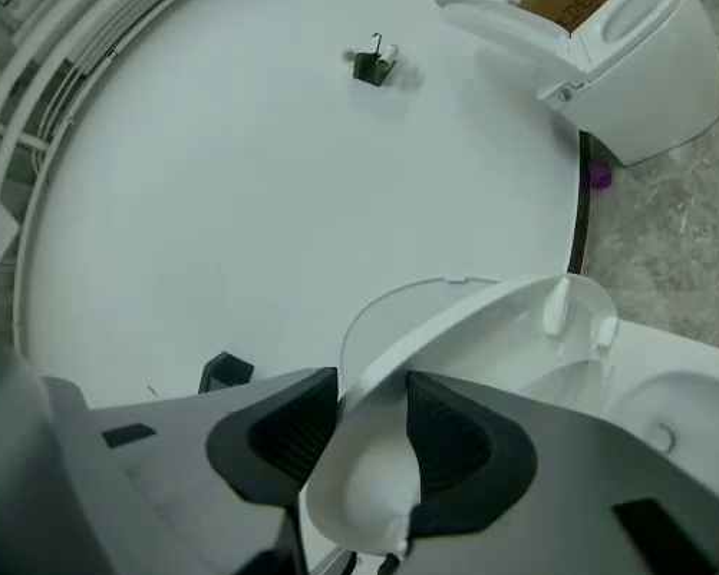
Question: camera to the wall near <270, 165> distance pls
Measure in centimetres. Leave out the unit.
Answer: 56

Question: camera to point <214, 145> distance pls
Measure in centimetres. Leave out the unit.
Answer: 54

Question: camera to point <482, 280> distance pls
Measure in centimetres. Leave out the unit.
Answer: 31

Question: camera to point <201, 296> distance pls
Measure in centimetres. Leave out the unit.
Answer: 57

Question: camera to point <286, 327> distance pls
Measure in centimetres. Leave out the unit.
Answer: 59

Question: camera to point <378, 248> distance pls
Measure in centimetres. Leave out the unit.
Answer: 59

